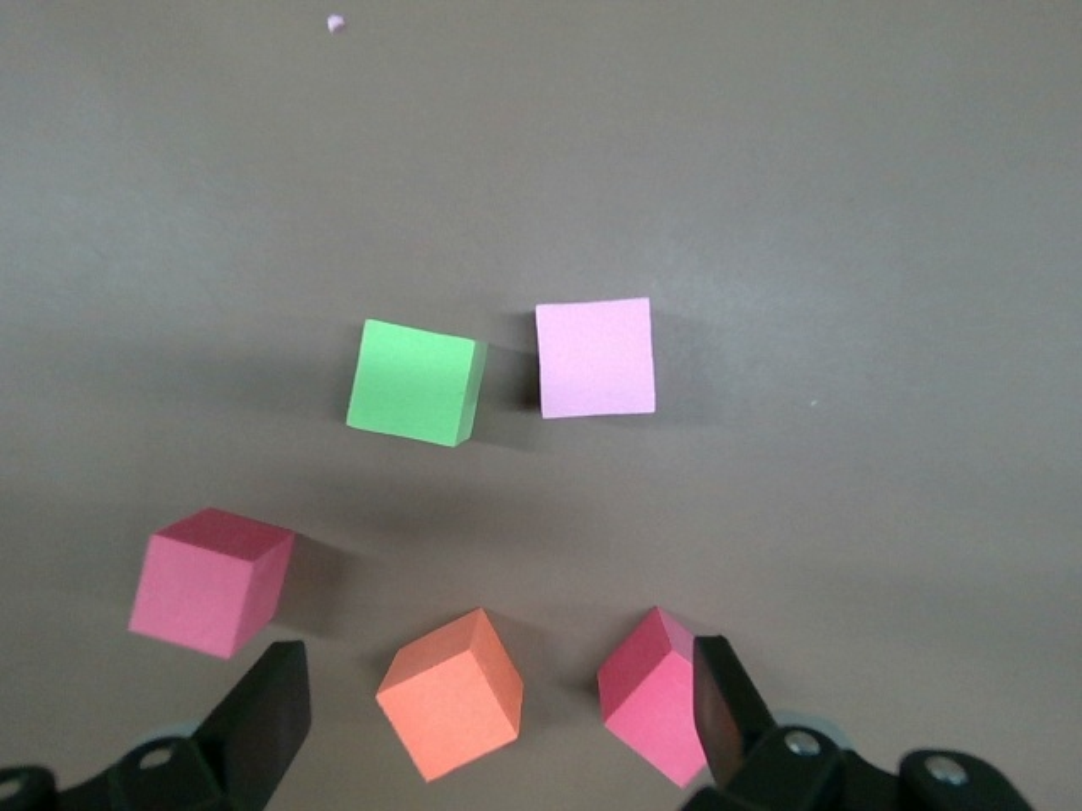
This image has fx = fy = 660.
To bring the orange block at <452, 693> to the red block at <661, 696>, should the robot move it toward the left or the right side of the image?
right
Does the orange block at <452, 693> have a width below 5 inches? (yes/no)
yes
